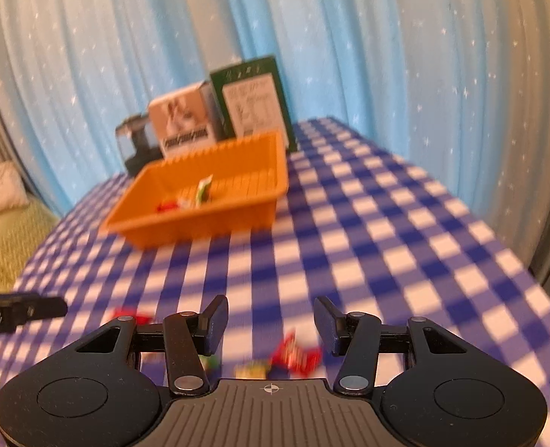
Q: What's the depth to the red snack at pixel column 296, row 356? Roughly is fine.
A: 7 in
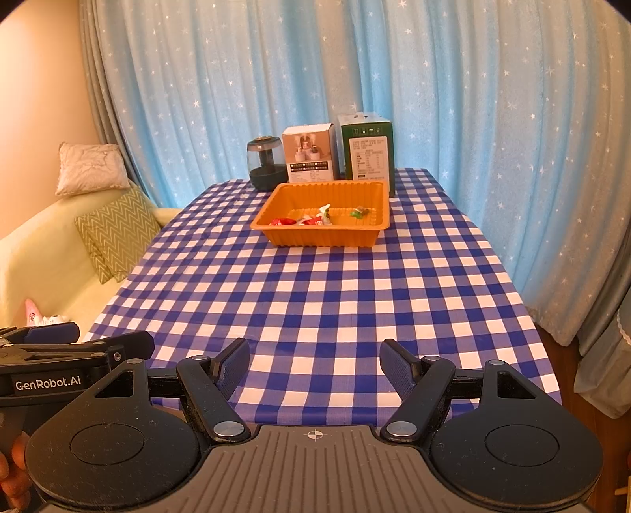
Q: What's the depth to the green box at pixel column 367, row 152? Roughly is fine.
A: 27 in
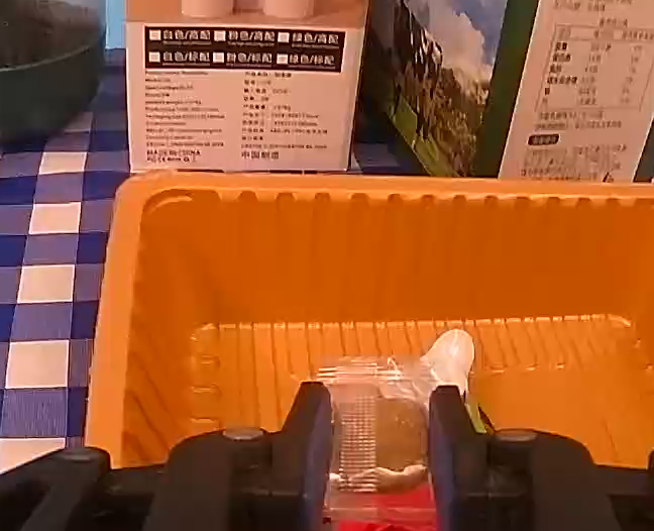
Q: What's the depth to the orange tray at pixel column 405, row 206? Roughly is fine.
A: 12 in
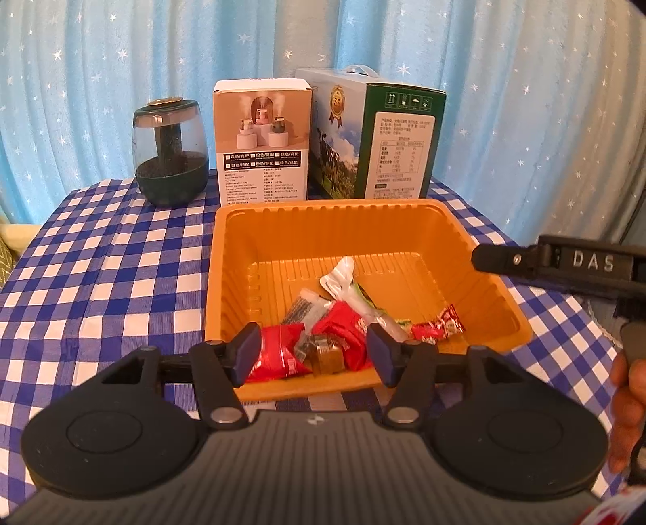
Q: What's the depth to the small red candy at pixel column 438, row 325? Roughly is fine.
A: 11 in
